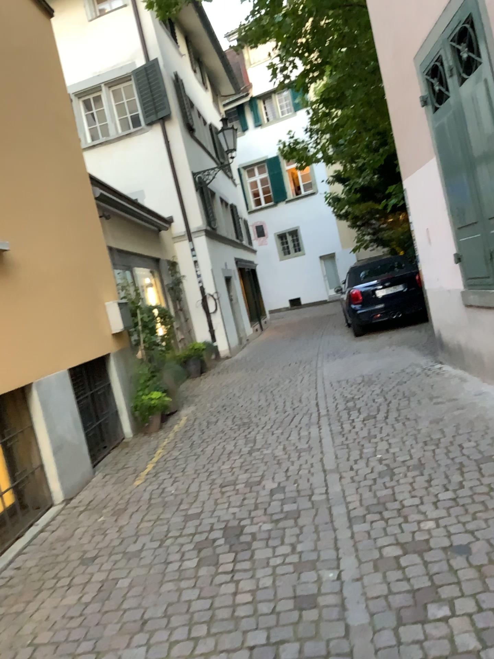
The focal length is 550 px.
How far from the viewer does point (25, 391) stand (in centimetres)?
420

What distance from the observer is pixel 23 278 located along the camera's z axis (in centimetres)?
437

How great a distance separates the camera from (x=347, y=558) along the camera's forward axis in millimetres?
2617

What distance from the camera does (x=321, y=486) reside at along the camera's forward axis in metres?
3.58

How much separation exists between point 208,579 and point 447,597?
3.69ft

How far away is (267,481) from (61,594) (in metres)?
1.55

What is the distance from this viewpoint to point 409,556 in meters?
2.52

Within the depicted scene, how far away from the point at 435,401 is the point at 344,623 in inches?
119

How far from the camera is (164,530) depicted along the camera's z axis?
340 cm

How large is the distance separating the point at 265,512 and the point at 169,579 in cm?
79

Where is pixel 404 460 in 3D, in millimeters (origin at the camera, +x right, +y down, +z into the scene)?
(1050, 919, 3660)

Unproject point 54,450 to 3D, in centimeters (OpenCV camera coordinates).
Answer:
(-153, 102, 439)

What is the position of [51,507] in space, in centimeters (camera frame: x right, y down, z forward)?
(-152, 145, 432)

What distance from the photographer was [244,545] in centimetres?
298

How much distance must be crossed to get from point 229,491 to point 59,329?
2154 mm

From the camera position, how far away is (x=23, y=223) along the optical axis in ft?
15.3

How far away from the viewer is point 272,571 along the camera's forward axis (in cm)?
265
